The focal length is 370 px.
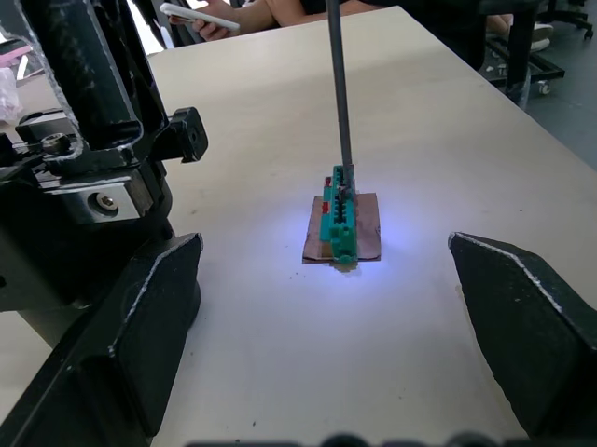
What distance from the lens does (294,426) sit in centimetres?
8.8

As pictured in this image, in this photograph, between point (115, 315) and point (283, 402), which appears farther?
point (283, 402)

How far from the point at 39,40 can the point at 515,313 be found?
104 mm

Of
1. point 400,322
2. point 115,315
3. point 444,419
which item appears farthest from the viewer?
point 400,322

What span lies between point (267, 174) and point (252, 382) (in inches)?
4.57

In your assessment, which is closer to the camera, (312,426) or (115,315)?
(115,315)

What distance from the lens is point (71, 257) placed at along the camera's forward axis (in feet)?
0.266

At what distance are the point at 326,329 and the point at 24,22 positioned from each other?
0.323 ft

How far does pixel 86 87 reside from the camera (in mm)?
73

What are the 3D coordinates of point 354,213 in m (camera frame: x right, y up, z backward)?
(0.021, 0.003, -0.136)

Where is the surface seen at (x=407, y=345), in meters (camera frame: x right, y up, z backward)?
(0.030, -0.033, -0.100)

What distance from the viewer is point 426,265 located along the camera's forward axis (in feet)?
0.396

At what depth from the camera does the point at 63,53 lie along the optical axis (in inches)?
2.74

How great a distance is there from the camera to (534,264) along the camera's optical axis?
0.231ft

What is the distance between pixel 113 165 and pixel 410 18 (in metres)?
0.497

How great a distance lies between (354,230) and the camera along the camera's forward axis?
128 millimetres

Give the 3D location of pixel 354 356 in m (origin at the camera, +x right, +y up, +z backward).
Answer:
(0.015, -0.036, -0.100)

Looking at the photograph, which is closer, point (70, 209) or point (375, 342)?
point (70, 209)

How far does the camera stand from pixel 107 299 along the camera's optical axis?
6.6cm

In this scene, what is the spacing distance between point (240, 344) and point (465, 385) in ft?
0.202

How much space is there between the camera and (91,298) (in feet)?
0.287

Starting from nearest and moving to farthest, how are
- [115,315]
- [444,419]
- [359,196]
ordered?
[115,315] → [444,419] → [359,196]
